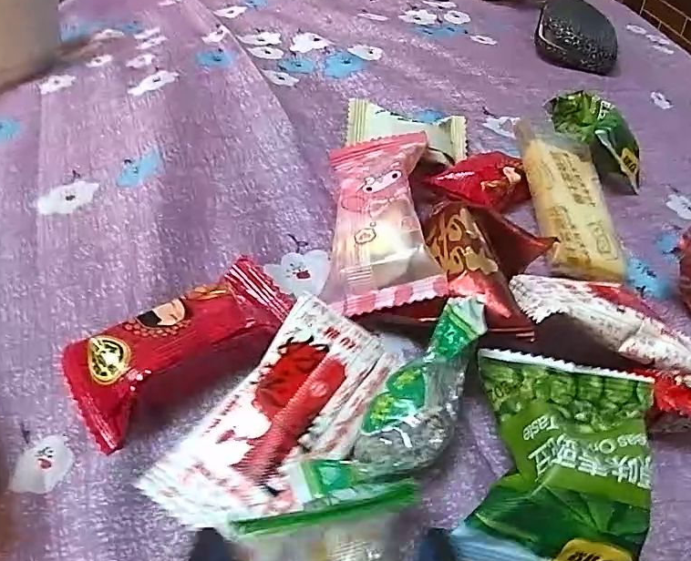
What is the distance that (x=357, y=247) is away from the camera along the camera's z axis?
0.173 m

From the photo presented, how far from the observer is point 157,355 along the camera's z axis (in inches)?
5.36

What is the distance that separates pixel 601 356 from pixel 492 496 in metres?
0.061

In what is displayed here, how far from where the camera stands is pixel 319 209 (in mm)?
210

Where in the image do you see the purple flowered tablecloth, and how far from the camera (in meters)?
(160, 166), 0.216 meters

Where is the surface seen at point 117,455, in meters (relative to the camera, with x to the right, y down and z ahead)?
(-0.059, 0.044, 0.131)

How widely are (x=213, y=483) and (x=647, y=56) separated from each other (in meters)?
0.518

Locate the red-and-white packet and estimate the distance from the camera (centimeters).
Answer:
(280, 411), 13.5 centimeters

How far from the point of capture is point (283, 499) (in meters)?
0.123

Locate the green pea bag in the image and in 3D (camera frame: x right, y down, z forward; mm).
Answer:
[562,475], at (48, 41, 111)

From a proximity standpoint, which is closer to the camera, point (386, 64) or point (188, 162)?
point (188, 162)

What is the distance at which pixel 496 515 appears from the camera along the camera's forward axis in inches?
4.40

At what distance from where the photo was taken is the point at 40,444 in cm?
13.1

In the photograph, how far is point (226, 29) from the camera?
0.329 meters

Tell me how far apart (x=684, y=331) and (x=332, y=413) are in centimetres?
14.6

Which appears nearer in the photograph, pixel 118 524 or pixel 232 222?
pixel 118 524

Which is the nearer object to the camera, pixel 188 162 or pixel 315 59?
pixel 188 162

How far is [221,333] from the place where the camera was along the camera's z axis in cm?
14.7

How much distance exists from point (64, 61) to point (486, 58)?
0.268 metres

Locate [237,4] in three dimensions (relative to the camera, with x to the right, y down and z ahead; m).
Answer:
(-0.081, -0.224, 0.403)
